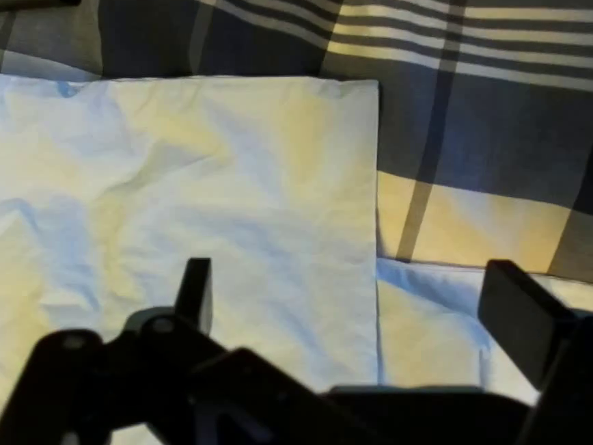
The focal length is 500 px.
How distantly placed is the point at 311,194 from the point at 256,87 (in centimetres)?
7.2

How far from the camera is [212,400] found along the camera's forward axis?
8.9cm

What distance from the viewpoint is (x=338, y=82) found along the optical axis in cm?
29.7

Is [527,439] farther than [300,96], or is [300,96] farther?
[300,96]

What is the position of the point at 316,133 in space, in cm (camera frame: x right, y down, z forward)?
(1.1, -5.2, 29.7)

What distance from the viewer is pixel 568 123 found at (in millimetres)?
273

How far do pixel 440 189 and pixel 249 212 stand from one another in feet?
0.363

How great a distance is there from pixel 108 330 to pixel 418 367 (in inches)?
7.08

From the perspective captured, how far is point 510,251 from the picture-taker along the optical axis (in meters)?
0.288

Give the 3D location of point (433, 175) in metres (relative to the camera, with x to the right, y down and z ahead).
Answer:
(0.076, -0.027, 0.291)

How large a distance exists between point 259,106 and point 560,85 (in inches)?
6.32

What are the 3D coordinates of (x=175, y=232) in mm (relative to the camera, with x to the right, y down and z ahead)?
(-74, 6, 300)

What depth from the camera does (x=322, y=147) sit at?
0.975 feet

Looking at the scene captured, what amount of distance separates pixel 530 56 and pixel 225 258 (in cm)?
19.9

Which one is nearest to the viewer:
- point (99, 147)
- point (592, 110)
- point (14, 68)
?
point (592, 110)

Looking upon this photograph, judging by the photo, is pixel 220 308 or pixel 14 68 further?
pixel 14 68

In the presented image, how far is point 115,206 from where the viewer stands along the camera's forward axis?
0.303 meters

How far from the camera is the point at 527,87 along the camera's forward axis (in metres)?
0.278

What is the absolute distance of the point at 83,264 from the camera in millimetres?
297

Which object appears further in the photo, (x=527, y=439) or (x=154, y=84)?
(x=154, y=84)

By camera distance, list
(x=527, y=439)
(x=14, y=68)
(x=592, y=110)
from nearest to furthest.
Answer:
(x=527, y=439) → (x=592, y=110) → (x=14, y=68)

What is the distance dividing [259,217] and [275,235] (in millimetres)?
14

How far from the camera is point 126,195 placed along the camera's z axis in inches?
11.97
